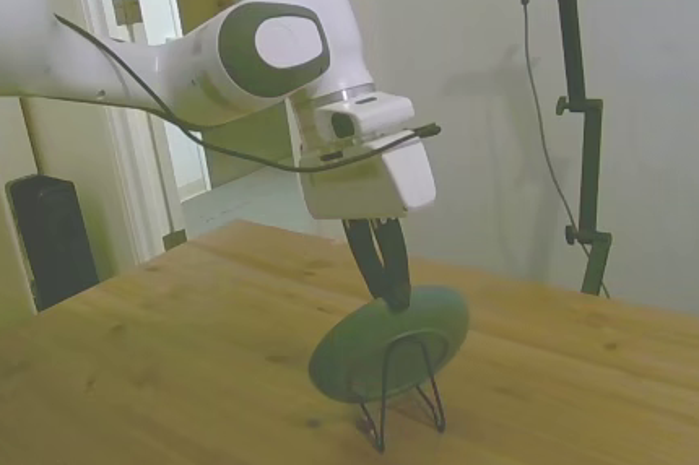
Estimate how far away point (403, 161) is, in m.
0.559
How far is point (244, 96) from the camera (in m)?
0.551
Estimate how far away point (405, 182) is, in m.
0.556
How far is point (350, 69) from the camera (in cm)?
61.1
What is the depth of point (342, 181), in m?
0.641
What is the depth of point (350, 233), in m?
0.670
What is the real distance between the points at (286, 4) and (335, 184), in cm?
19.1
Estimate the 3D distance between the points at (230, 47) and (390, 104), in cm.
15.2
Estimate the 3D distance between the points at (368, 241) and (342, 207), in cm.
4.7
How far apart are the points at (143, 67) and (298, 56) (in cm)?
15.5
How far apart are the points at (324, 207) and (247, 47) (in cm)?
22.4
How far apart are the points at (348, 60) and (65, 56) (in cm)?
25.1
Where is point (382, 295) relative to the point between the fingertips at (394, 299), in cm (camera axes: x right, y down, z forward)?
-1.0, -0.2, 1.4
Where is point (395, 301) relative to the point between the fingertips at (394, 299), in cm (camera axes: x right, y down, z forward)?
-0.1, -0.5, -2.6
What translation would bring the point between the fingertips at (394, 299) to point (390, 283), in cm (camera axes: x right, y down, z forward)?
-0.6, -2.2, -2.7
